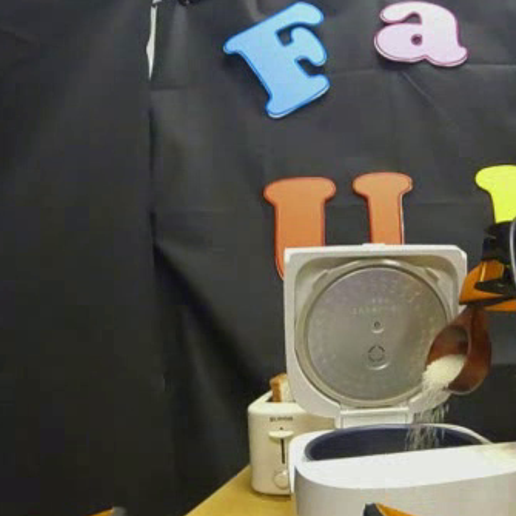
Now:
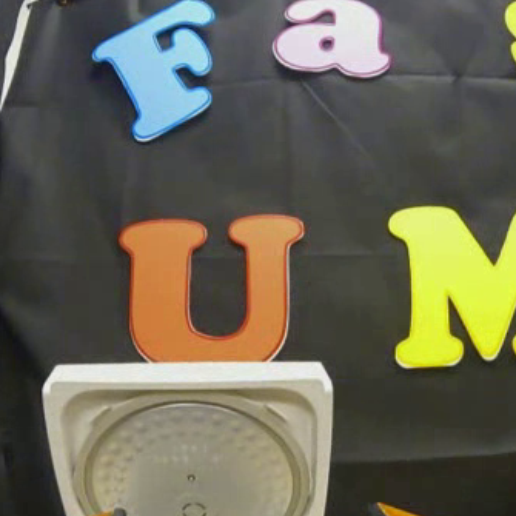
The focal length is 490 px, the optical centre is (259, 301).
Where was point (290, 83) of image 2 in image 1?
[390, 72]
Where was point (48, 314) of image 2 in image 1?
[205, 253]
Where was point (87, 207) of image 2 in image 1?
[232, 169]
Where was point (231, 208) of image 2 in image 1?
[353, 168]
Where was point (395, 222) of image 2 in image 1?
[480, 178]
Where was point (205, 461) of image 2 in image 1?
[387, 312]
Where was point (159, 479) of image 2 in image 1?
[354, 328]
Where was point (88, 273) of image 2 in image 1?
[237, 220]
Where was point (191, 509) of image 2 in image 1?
[374, 351]
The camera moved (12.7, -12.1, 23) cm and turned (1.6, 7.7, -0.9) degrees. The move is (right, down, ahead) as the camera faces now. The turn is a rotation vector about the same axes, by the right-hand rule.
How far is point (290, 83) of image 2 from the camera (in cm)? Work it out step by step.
Same point in image 1: (390, 72)
Lens distortion: too large to triangulate
Estimated depth ≈ 87.0 cm
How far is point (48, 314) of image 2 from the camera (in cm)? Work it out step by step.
Same point in image 1: (205, 253)
Lens distortion: too large to triangulate
Estimated depth ≈ 86.1 cm
